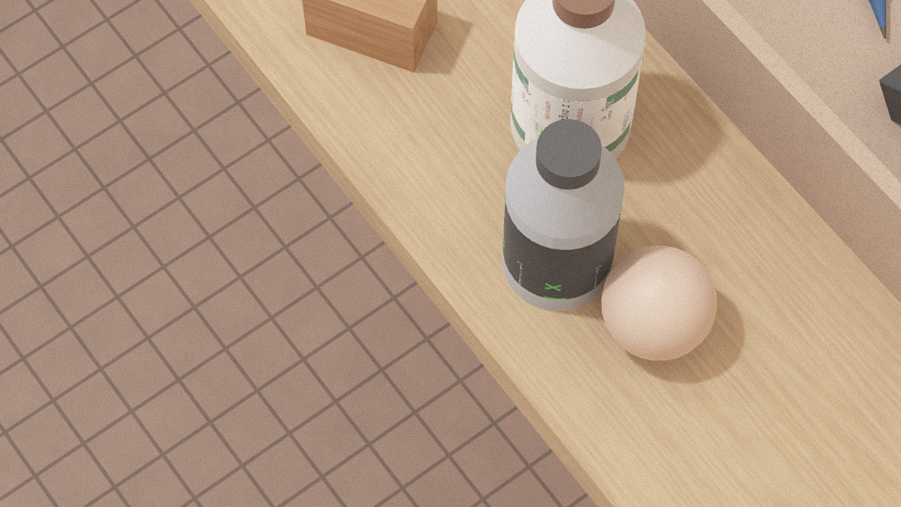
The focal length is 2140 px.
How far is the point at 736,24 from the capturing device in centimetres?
106.9

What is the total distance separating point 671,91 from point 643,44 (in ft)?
0.328

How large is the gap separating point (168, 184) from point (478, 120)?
3.272ft

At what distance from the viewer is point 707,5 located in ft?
3.524

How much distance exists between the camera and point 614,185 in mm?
1010

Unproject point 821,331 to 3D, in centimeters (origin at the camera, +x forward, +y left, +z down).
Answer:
(108.2, -18.7, 3.9)

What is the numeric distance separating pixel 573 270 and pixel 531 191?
59mm

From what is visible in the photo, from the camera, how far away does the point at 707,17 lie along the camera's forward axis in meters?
1.081

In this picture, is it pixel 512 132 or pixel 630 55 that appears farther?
pixel 512 132

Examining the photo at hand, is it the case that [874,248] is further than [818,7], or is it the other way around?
[818,7]

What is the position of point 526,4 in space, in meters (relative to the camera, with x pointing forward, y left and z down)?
(1.049, -0.037, -0.122)

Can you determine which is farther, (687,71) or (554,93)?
(687,71)

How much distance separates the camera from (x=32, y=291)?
2040mm

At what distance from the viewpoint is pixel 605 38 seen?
1023mm

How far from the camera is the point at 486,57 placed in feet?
3.766

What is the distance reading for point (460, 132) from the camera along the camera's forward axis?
1.129 metres

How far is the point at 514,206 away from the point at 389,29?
0.150 metres

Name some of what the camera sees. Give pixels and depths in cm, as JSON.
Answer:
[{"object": "bottle", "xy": [562, 217], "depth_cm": 100.1}]
